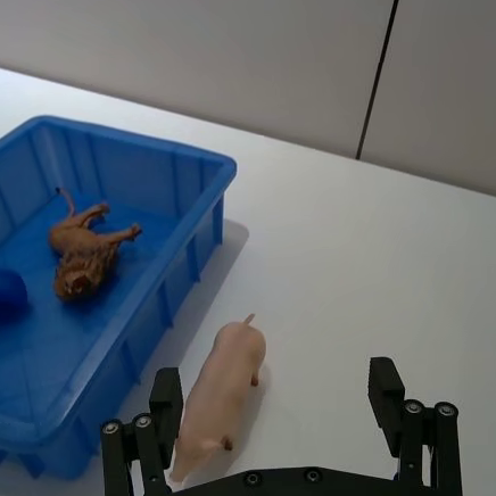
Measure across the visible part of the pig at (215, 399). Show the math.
Real size ≈ 3.2 cm
Edge pixels: (191, 389), (244, 411)
Size in the image = √((244 − 191)² + (411 − 389)²) = 57 px
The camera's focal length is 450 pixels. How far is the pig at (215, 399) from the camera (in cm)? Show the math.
Depth = focal length × real size ÷ size in the image = 450 × 3.2 ÷ 57 = 25.3 cm
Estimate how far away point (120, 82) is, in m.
0.54
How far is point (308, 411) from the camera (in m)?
0.28
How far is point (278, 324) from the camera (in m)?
0.32
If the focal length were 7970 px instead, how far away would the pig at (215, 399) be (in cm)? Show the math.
Depth = focal length × real size ÷ size in the image = 7970 × 3.2 ÷ 57 = 447.4 cm
